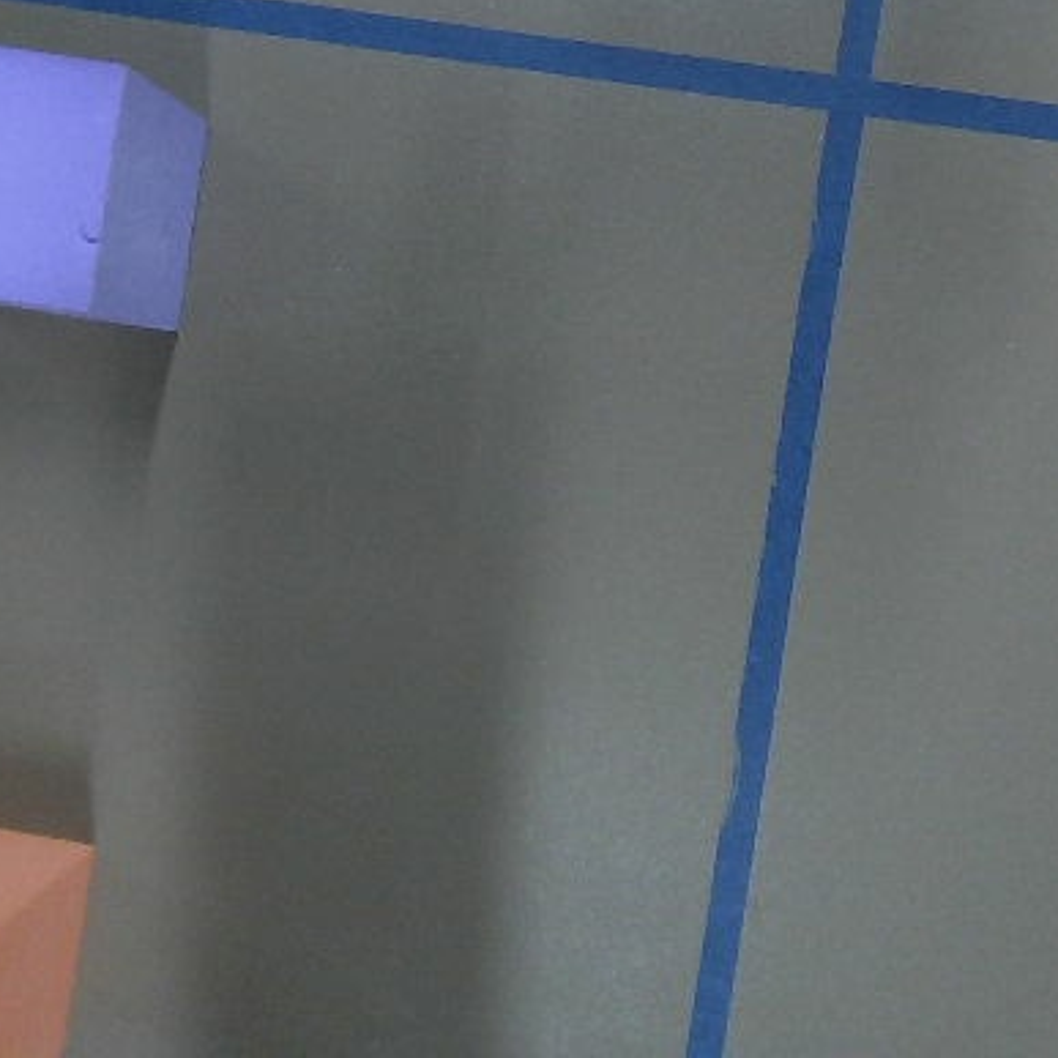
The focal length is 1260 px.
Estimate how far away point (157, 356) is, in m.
0.359
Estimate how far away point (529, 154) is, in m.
0.356
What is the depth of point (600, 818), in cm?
35.5
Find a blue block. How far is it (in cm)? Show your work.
Pixel: (25, 176)
Opposite edges: (11, 301), (49, 55)
Size in pixels = sqrt((49 - 11)^2 + (301 - 55)^2) = 249 px
Physical size ≈ 5.9 cm
Distance from the camera = focal length * physical size / size in pixels = 1260 * 5.9 / 249 = 29.9 cm
